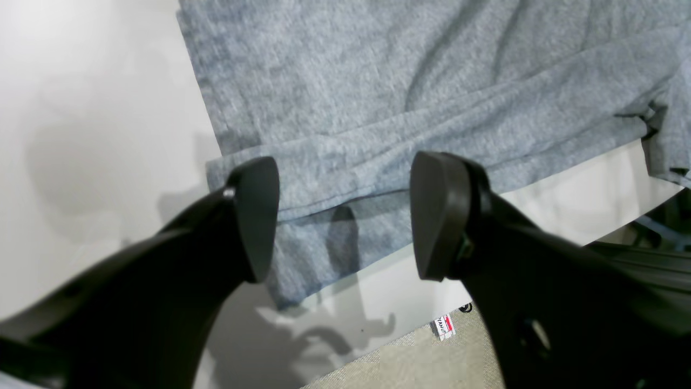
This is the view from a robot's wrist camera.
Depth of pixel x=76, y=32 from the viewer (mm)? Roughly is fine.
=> Pixel x=76, y=32 sits about 195 mm away.
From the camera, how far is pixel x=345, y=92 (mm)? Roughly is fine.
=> Estimated at 226 mm.
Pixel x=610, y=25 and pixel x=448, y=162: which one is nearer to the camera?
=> Pixel x=448, y=162.
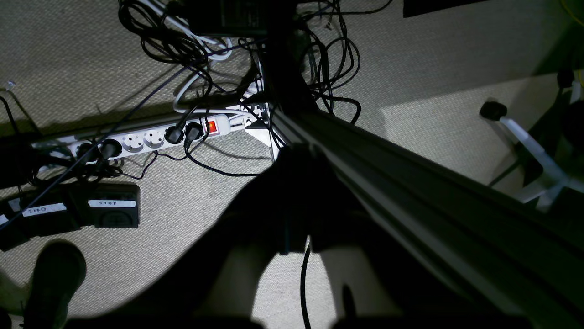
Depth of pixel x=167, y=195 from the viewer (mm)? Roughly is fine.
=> Pixel x=167, y=195 sits about 615 mm away.
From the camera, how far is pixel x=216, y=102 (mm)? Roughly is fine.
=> Estimated at 537 mm.
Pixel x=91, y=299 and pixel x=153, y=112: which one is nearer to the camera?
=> Pixel x=153, y=112.
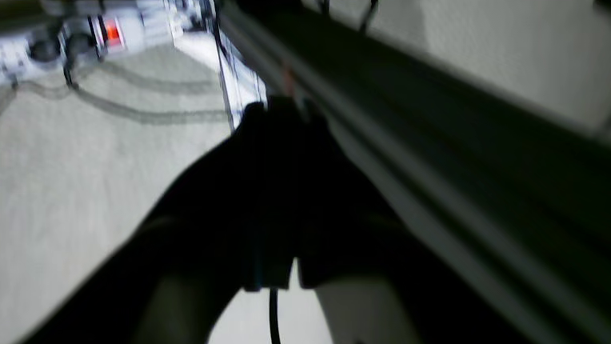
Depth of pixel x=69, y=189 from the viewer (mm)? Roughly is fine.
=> Pixel x=69, y=189 sits about 632 mm away.
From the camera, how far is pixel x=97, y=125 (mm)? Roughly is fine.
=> Estimated at 600 mm.
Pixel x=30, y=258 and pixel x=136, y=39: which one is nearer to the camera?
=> Pixel x=136, y=39.
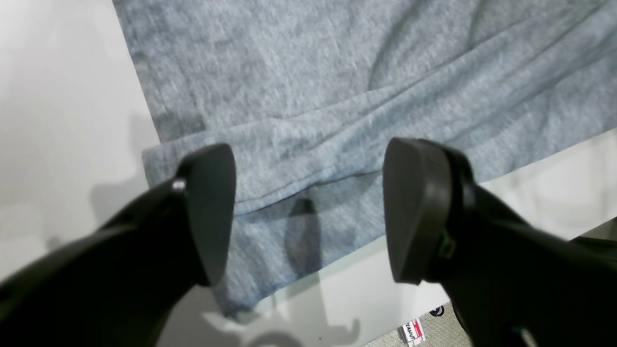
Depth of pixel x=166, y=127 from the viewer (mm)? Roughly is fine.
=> Pixel x=166, y=127 sits about 210 mm away.
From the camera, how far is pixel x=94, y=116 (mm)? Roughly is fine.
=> Estimated at 205 mm.
